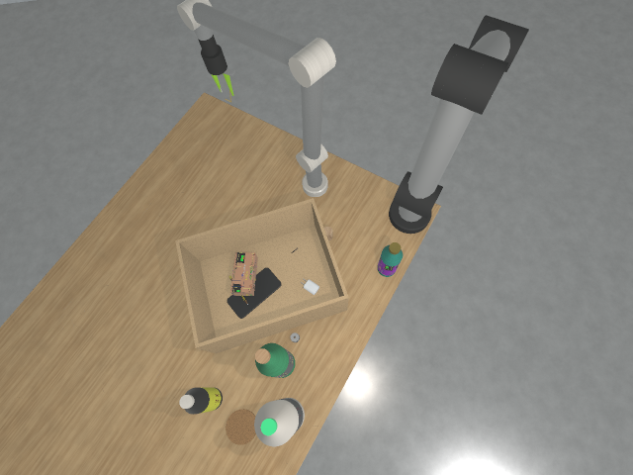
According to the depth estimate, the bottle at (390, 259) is 101.3cm from the camera.
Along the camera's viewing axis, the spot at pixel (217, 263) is 118.5cm out.
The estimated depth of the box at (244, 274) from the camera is 111.5cm.
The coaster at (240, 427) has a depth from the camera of 101.0cm.
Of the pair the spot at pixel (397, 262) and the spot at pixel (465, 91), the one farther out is the spot at pixel (397, 262).
